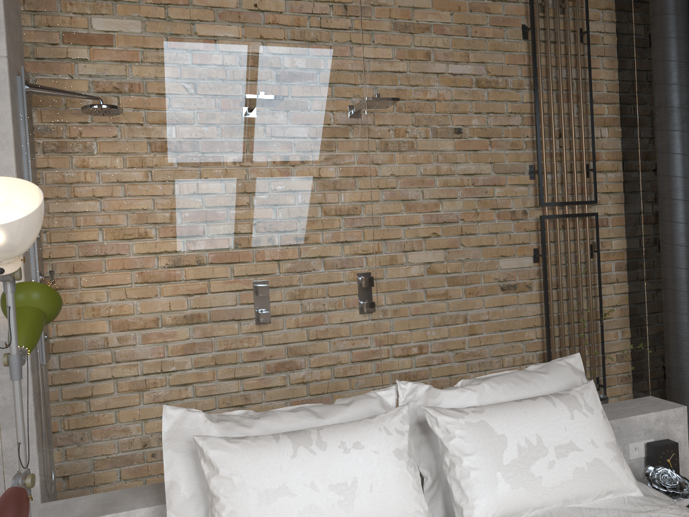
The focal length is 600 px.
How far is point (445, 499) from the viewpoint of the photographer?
2.07 metres

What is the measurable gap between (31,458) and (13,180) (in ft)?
3.32

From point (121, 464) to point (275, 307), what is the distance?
2.60 ft

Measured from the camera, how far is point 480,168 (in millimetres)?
2623

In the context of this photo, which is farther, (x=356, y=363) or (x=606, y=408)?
(x=606, y=408)

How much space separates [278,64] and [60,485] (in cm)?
174

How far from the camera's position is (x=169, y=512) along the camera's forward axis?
185cm

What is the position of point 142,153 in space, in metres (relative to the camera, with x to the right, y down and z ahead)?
(-0.74, -0.38, 2.18)

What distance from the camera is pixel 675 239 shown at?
3506 millimetres

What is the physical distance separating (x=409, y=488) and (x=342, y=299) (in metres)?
0.81

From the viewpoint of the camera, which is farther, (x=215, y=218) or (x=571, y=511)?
(x=215, y=218)

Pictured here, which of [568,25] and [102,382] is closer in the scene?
[102,382]

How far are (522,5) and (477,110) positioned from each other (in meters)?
0.54

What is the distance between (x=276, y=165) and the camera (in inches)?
92.0

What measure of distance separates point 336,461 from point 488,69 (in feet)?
5.87

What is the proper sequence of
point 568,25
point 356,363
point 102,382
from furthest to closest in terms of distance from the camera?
point 568,25 > point 356,363 > point 102,382

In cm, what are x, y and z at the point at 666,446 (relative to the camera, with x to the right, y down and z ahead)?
(140, 82, 260)

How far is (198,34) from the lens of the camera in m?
2.24

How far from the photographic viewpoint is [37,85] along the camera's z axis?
6.78 feet

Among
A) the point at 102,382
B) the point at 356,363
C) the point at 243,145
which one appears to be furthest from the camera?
the point at 356,363

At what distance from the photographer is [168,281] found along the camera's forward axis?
221cm

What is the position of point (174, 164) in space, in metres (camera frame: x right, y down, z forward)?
(-0.63, -0.35, 2.21)

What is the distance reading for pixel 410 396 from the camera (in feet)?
7.48
